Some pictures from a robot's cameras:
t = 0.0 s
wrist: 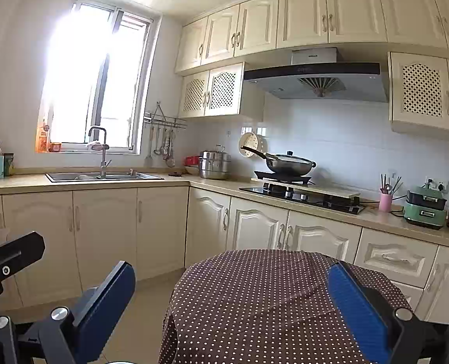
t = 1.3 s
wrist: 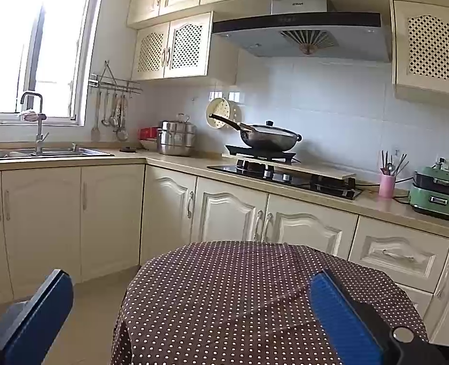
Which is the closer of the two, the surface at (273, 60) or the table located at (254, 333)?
The table located at (254, 333).
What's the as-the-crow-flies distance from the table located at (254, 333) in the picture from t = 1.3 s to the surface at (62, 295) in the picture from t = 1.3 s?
1.2 feet.
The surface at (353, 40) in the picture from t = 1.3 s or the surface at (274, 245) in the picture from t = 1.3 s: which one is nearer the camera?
The surface at (274, 245) in the picture from t = 1.3 s.
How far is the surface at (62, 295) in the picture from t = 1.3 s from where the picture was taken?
0.3 feet.
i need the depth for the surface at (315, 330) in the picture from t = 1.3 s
1.3 feet.
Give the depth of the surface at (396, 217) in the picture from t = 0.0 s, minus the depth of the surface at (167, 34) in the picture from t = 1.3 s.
-2.8 feet.
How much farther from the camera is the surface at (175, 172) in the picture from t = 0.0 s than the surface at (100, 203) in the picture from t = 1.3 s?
2.6 feet.
